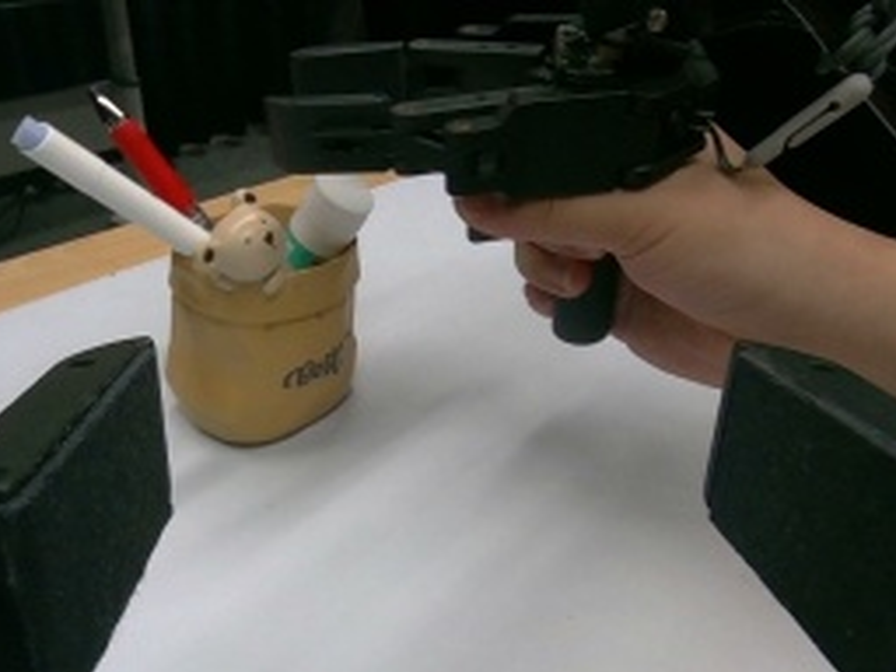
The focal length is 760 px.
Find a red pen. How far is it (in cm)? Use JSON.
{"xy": [166, 183], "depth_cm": 29.1}
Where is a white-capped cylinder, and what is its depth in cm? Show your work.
Position in the image: (337, 204)
Opposite edges: (302, 207), (353, 238)
Size in the image = sqrt((353 - 302)^2 + (238 - 207)^2) = 60 px
True size ≈ 2.3 cm
Depth = focal length * true size / size in the image = 760 * 2.3 / 60 = 29.1 cm
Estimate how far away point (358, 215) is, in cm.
29.2
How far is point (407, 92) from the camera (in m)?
0.28
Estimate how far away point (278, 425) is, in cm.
31.9
